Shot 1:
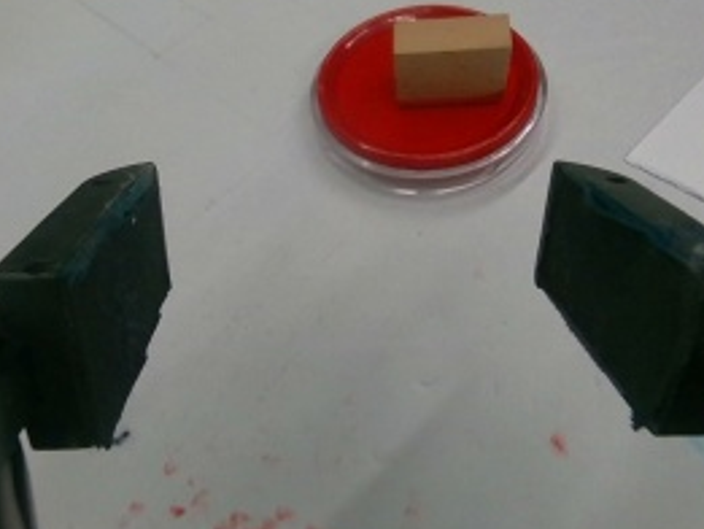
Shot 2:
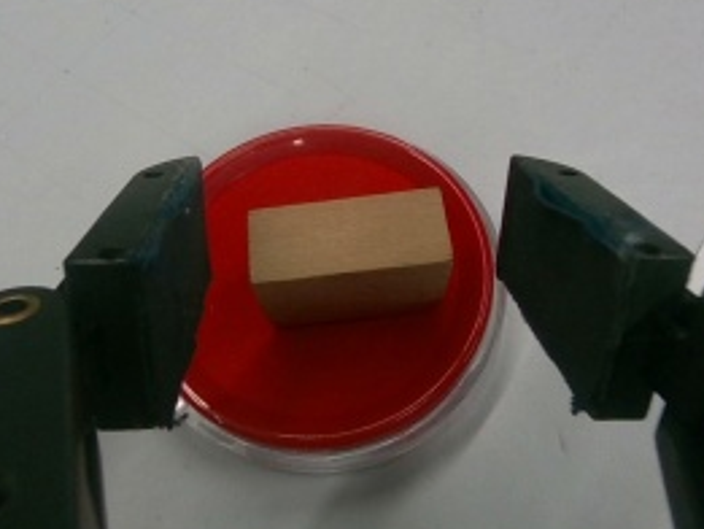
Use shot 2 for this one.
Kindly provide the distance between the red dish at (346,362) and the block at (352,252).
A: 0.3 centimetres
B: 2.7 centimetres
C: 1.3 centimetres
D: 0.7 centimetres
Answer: B
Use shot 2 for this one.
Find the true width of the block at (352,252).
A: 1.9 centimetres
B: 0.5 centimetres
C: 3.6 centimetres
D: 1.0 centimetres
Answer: C
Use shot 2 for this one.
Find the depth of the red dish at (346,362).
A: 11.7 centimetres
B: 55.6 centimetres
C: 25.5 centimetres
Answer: A
